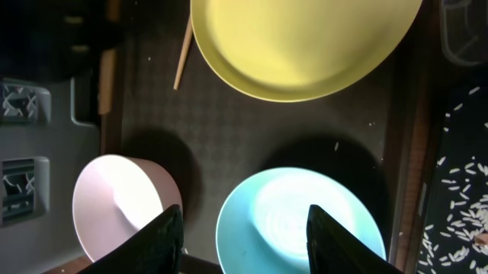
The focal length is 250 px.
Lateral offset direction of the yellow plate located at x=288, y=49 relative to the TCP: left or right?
right

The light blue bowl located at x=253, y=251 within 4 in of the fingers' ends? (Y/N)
N

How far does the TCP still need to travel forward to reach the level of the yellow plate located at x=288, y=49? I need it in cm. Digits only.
15.5

